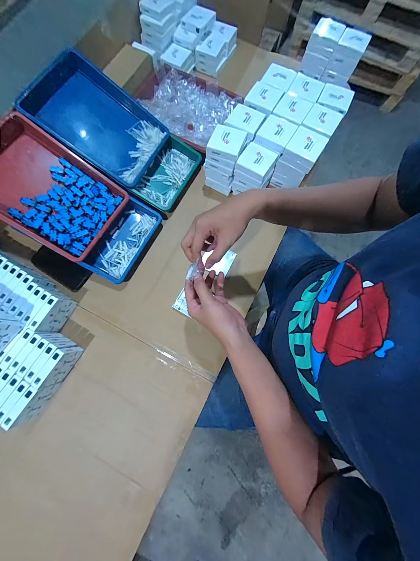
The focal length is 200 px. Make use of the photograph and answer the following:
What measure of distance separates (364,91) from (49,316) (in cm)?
256.5

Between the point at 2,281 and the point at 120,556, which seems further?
the point at 120,556

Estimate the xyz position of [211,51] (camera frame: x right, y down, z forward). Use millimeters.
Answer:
(2, -807, 694)

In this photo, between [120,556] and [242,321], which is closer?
[242,321]

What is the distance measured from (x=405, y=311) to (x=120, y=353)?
55.3 centimetres

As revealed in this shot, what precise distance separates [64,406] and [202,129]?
35.74 inches

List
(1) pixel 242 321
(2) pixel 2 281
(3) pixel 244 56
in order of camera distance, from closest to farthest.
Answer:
(1) pixel 242 321, (2) pixel 2 281, (3) pixel 244 56

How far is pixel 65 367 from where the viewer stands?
47.9 centimetres

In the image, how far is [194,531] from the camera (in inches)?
40.69

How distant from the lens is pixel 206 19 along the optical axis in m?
0.667

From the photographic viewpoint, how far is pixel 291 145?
52.6 cm

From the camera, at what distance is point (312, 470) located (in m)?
0.298

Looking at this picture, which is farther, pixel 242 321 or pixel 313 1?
pixel 313 1

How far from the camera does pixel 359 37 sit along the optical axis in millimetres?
615

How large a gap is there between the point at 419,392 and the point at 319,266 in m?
0.442

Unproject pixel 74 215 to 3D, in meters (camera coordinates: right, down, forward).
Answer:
(-0.361, -0.174, 0.513)

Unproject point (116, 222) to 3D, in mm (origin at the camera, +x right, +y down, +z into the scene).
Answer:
(-279, -172, 576)

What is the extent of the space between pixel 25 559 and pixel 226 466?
895 mm

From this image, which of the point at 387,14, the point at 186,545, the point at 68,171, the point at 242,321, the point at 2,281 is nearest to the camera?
the point at 242,321

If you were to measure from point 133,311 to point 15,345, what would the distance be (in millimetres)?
256

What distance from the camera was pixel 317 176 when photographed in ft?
5.724

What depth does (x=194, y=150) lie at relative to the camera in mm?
632

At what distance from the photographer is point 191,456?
1.079 metres
